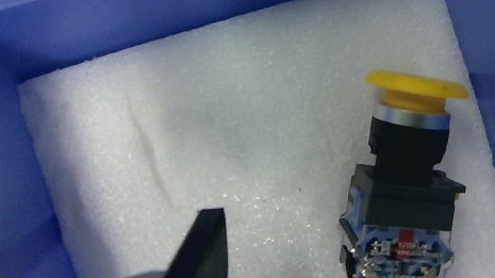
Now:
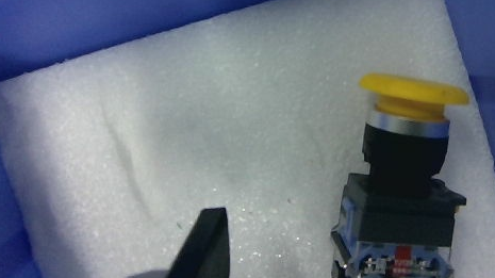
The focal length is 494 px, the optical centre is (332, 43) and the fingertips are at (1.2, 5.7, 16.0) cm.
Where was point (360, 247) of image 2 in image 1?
[366, 230]
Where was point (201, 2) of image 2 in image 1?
[219, 5]
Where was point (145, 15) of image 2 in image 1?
[167, 16]
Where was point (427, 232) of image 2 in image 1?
[429, 217]
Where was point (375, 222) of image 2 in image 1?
[380, 207]
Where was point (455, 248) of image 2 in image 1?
[455, 234]
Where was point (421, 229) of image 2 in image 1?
[423, 214]
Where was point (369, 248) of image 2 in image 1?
[375, 231]
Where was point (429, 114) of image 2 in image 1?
[431, 107]
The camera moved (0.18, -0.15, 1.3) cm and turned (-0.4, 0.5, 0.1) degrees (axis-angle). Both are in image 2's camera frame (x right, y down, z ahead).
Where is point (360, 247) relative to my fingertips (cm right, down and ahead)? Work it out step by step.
Match in image 1: (366, 230)
Lens distortion: small
Without the rotation = (366, 230) rotated by (0.4, -0.5, -0.1) degrees = (362, 226)
Parallax in y = 226 - 247 = -21 px
Pixels from centre = 226 - 43 = 183 px
Depth = (focal length * move down - pixels from centre * move ahead) / parallax = (494 * (-0.15) - 183 * 1.3) / (-21) = (-74.1 - 237.9) / (-21) = -312 / (-21) = 14.9 cm
Right of the camera = (x - centre x) * depth / focal length = (360 - 332) * 14.9 / 494 = 0.8 cm
Down from the camera = (y - centre y) * depth / focal length = (247 - 43) * 14.9 / 494 = 6.2 cm
Offset = (right, down, depth) - fingertips = (0.8, 6.2, 14.9) - (1.2, 5.7, 16.0) = (-0.4, 0.5, -1.1) cm
Between the fingers? yes
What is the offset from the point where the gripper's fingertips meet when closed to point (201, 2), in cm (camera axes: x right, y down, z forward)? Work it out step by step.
Match in image 1: (219, 5)
Lens distortion: small
Without the rotation = (219, 5) rotated by (0.4, -0.5, -0.1) degrees = (214, 2)
Parallax in x = 214 - 201 = 13 px
Pixels from centre = 214 - 332 = -118 px
Depth = (focal length * move right - pixels from centre * move ahead) / parallax = (494 * 0.18 - (-118) * 1.3) / 13 = (88.92 - (-153.4)) / 13 = 242.32 / 13 = 18.6 cm
Right of the camera = (x - centre x) * depth / focal length = (201 - 332) * 18.6 / 494 = -4.9 cm
Down from the camera = (y - centre y) * depth / focal length = (2 - 43) * 18.6 / 494 = -1.5 cm
Offset = (right, down, depth) - fingertips = (-4.9, -1.5, 18.6) - (1.2, 5.7, 16.0) = (-6.1, -7.2, 2.6) cm
Between the fingers? no
